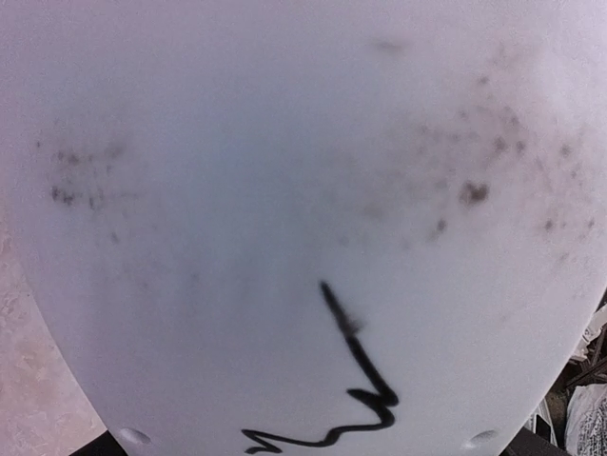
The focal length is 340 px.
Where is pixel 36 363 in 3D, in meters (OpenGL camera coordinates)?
(-0.282, -0.142, -0.256)

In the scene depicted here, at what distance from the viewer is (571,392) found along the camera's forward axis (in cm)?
72.9

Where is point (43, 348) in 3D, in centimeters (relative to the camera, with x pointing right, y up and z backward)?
(-28.1, -13.0, -27.0)

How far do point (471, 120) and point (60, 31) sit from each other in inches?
1.90

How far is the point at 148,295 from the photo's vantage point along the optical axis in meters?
0.040

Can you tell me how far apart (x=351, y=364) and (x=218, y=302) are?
0.019m

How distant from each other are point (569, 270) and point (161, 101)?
0.056 metres

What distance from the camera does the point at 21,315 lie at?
10.90 inches

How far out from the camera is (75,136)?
0.106 ft

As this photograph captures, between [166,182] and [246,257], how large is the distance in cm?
1.2

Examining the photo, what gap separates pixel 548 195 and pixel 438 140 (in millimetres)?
17

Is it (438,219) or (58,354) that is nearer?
(438,219)

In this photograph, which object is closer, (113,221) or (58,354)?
(113,221)

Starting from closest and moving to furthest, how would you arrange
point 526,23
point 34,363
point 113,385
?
point 526,23, point 113,385, point 34,363

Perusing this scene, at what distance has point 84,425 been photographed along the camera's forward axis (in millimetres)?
245

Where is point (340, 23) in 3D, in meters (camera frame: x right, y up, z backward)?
(0.004, 0.020, -0.028)

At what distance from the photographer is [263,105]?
0.102 feet

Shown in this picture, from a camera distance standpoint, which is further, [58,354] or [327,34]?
[58,354]

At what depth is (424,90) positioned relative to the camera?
3.0 cm

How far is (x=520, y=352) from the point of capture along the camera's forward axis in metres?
0.042

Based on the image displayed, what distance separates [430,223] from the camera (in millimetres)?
35

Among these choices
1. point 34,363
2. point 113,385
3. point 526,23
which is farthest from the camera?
point 34,363

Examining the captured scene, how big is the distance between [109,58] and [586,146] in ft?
0.188
